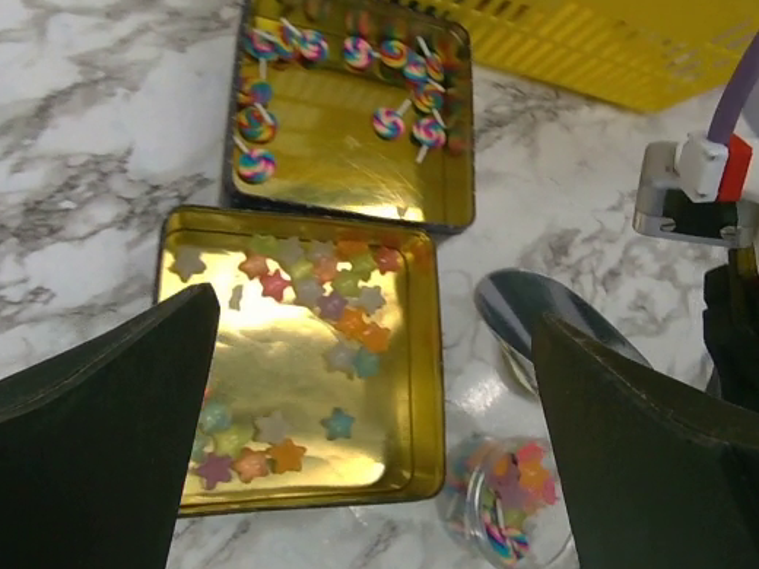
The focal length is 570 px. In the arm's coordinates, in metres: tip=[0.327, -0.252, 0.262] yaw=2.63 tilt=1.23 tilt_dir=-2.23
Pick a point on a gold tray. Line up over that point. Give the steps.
Gold tray: at (269, 365)
Going straight down, the gripper lands at: (246, 400)
Error right in the image ≈ 0.013 m
Error up in the image ≈ 0.022 m
Image right, in the arm's axes = (cos(yaw), sin(yaw)) = (cos(2.63), sin(2.63)) = (-0.872, 0.490)
Image up, in the arm's axes = (-sin(yaw), cos(yaw)) = (-0.490, -0.872)
Move = error right * image right + error up * image up = 0.013 * (-0.872, 0.490) + 0.022 * (-0.490, -0.872) = (-0.022, -0.013) m
Goal = tip + move = (0.327, -0.252) + (-0.022, -0.013) = (0.305, -0.265) m
Distance to move = sqrt((-0.022)^2 + (-0.013)^2) = 0.026 m
Lined up before moving (within 0.02 m)? 0.026 >= 0.02, so no
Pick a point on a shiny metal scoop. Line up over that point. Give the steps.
Shiny metal scoop: at (513, 298)
Going straight down, the gripper lands at: (246, 400)
Error right in the image ≈ 0.099 m
Error up in the image ≈ 0.037 m
Image right, in the arm's axes = (cos(yaw), sin(yaw)) = (cos(2.63), sin(2.63)) = (-0.872, 0.490)
Image up, in the arm's axes = (-sin(yaw), cos(yaw)) = (-0.490, -0.872)
Move = error right * image right + error up * image up = 0.099 * (-0.872, 0.490) + 0.037 * (-0.490, -0.872) = (-0.104, 0.016) m
Goal = tip + move = (0.327, -0.252) + (-0.104, 0.016) = (0.223, -0.236) m
Distance to move = sqrt((-0.104)^2 + 0.016^2) = 0.105 m
Lined up before moving (within 0.02 m)? 0.105 >= 0.02, so no
